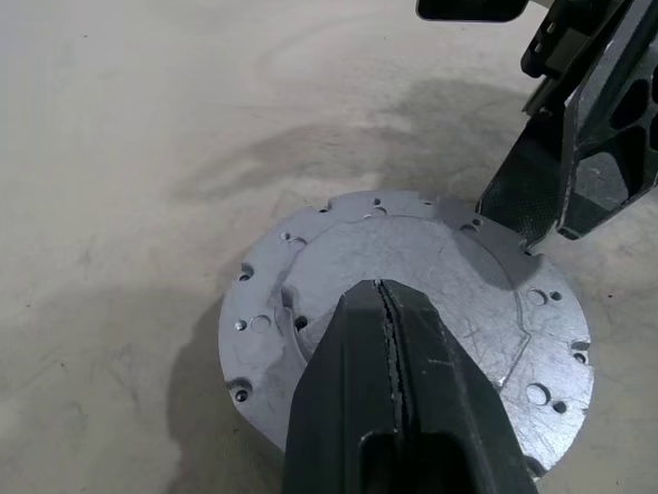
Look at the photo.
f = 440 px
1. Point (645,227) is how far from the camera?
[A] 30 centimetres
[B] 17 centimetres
[B]
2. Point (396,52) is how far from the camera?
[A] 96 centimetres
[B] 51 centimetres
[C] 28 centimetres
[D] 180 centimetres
[C]
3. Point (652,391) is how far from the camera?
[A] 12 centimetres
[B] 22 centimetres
[A]
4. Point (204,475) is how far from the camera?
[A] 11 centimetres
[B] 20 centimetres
[A]
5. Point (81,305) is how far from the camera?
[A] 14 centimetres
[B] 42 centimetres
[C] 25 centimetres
[A]
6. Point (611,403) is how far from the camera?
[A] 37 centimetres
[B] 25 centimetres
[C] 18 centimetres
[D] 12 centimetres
[D]
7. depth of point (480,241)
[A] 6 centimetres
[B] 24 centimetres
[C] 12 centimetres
[C]
